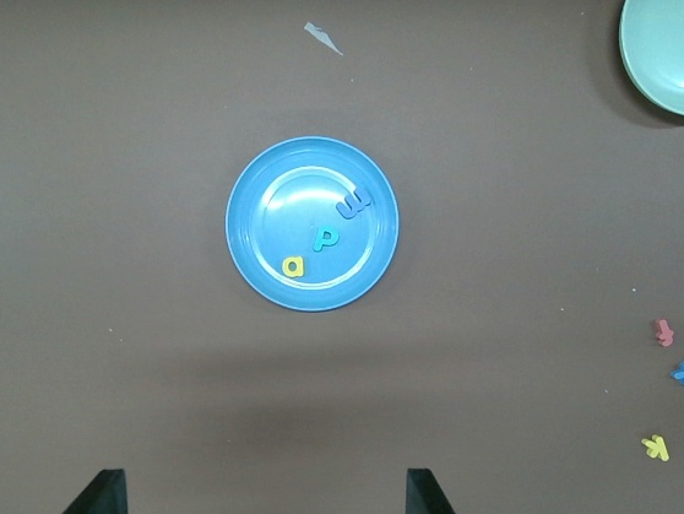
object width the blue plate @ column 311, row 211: 0.20 m
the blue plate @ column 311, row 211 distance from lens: 0.56 m
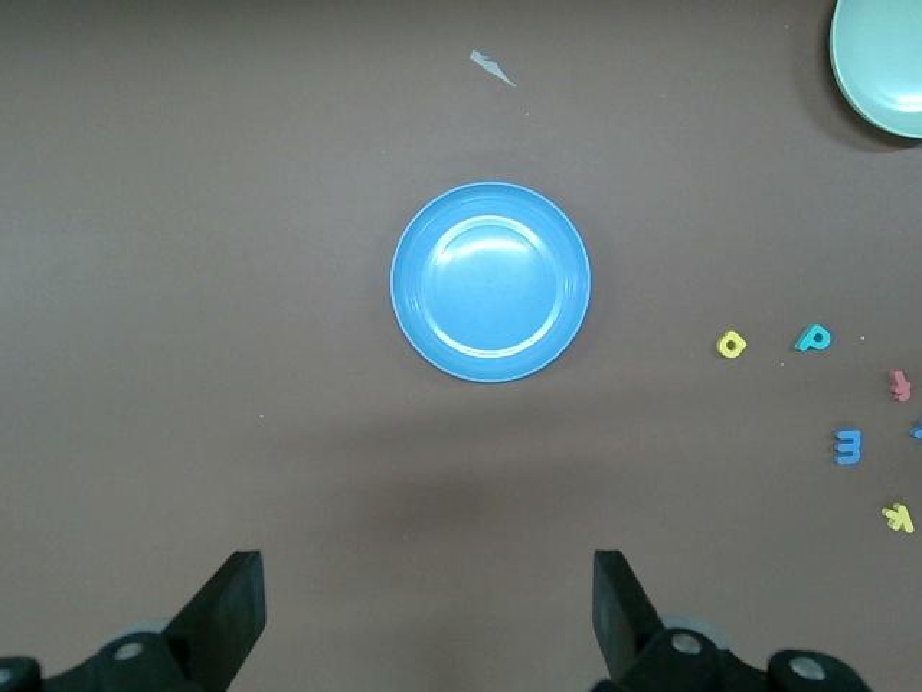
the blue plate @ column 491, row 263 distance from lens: 0.57 m
